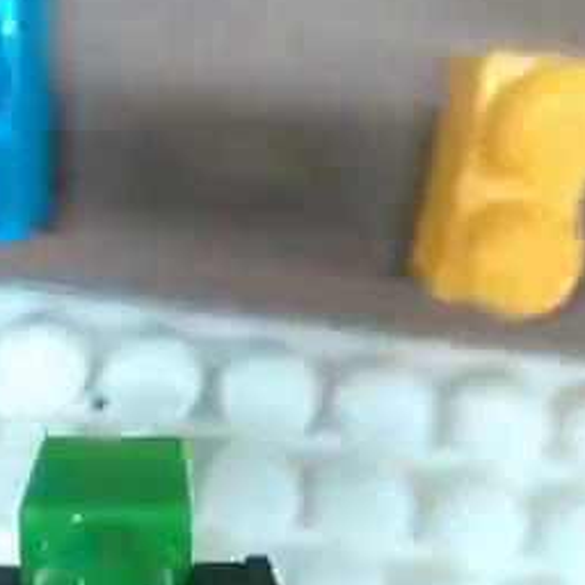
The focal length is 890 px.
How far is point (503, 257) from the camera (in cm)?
21.0
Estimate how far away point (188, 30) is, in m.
0.250
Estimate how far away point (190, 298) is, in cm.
27.1
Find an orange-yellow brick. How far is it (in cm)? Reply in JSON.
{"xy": [531, 129], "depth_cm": 20.1}
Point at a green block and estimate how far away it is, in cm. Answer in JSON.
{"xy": [103, 508], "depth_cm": 13.4}
